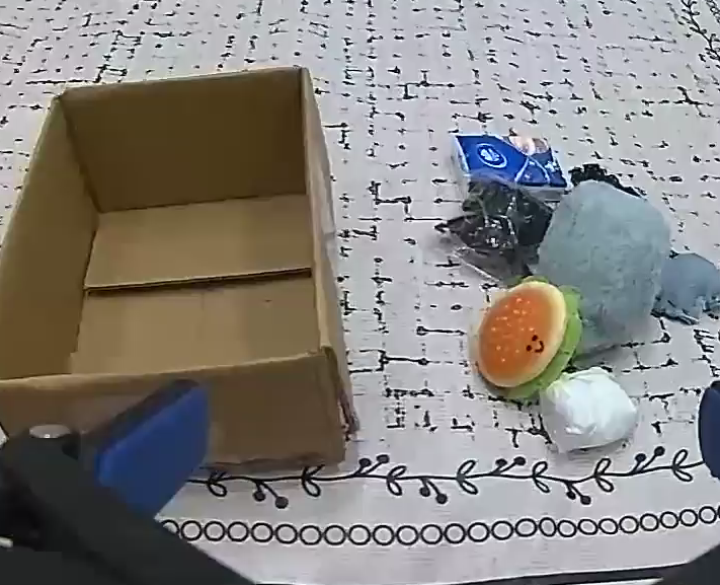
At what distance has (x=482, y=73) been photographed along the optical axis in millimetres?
609

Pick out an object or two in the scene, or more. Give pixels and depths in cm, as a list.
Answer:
- burger plush (529, 337): 37.7 cm
- black packet (495, 225): 44.1 cm
- blue tissue pack (505, 161): 50.2 cm
- small blue cushion (691, 288): 43.8 cm
- open cardboard box (184, 281): 42.7 cm
- blue-grey plush (610, 261): 38.4 cm

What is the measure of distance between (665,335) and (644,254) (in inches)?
2.97

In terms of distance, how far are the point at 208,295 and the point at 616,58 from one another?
43.5 cm

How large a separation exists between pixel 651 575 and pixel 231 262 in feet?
0.943

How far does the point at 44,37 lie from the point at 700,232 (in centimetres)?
59.1

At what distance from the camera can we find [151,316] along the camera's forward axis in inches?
16.53

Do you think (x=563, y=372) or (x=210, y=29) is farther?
(x=210, y=29)

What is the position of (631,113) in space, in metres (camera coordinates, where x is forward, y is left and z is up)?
(0.583, -0.224, 0.147)

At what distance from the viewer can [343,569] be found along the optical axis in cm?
33.6

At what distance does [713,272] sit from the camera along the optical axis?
0.448 m

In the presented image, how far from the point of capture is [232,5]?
0.675 metres

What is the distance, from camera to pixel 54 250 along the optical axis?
38.9 cm

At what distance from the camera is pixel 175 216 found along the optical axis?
46.7 cm

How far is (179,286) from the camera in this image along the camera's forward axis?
1.417 feet

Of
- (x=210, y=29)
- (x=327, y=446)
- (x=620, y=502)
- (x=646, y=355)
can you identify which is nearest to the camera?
(x=327, y=446)

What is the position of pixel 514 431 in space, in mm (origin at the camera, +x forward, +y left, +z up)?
(382, -79, -73)

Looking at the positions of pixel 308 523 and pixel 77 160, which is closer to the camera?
pixel 308 523
